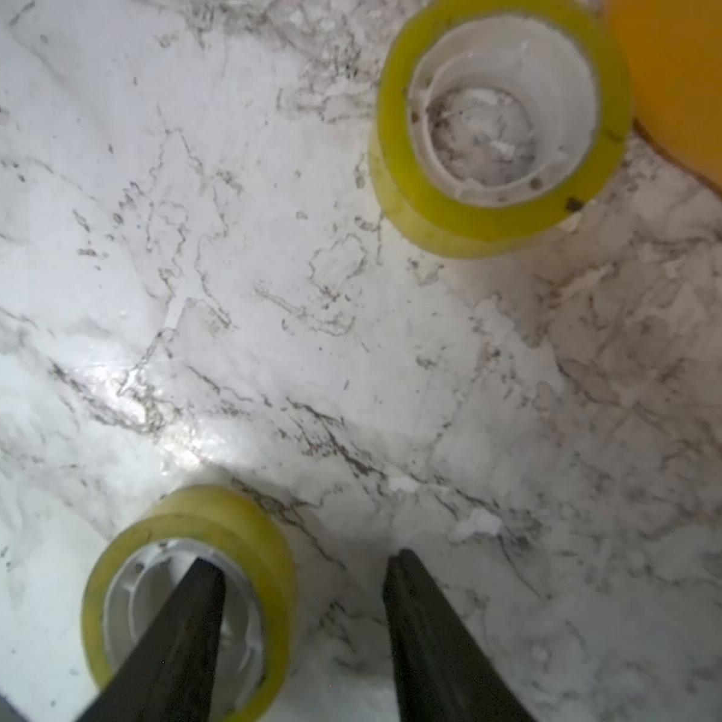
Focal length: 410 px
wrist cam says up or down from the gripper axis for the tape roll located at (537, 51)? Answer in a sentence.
The gripper, to aim squarely at the tape roll located at (537, 51), must move in the image up.
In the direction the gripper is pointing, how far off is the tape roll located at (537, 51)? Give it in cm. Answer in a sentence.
Only counting the approach direction, the tape roll located at (537, 51) is forward of the fingertip plane by 3.9 centimetres.
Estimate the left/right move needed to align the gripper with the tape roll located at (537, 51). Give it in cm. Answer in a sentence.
Relative to the jaws, the side-to-side position of the tape roll located at (537, 51) is 4.7 centimetres to the right.
